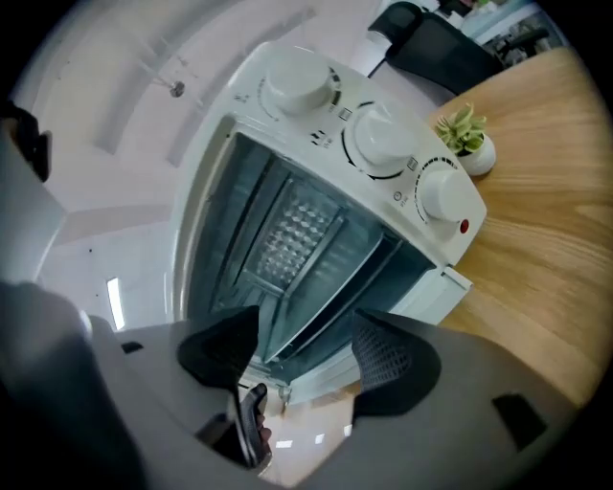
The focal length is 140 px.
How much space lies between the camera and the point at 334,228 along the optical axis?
1.108ft

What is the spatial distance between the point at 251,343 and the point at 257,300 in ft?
1.005

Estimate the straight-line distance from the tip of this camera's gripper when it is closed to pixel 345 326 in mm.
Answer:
130

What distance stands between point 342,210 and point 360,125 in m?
0.263

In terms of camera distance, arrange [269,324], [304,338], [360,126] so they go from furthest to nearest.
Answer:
[269,324] > [304,338] > [360,126]

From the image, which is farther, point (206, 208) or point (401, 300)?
point (401, 300)

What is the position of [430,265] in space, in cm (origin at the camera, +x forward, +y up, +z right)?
(11.8, -2.6, 12.7)

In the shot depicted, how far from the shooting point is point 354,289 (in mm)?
195

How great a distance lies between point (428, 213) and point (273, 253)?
0.349 metres

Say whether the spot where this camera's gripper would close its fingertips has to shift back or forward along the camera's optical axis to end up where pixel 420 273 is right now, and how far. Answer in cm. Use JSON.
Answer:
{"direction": "forward", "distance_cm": 2.2}

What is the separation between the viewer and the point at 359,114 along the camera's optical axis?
0.069 m

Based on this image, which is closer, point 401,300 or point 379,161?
point 379,161

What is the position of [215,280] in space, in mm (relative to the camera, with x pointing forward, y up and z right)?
(197, -64, -139)

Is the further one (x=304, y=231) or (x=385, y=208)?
(x=304, y=231)

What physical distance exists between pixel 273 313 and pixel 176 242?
0.301 meters

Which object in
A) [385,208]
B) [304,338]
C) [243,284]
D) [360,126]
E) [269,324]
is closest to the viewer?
[360,126]

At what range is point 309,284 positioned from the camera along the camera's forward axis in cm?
36.3

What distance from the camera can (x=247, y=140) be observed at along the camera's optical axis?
9.1 cm

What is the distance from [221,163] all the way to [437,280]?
0.213m

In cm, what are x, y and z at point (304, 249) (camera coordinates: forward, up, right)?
(37.7, -2.5, -0.3)

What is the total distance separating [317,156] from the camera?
0.269 ft

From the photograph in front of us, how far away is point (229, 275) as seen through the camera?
0.330 m

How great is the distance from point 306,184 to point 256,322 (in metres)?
0.303

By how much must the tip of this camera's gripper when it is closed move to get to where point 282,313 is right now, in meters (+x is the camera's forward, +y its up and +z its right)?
(0.229, -0.132, -0.051)

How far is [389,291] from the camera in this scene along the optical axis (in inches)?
6.10

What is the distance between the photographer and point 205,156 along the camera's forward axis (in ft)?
0.275

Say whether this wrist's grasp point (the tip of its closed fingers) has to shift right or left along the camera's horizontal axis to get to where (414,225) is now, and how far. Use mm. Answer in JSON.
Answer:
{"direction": "right", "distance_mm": 87}
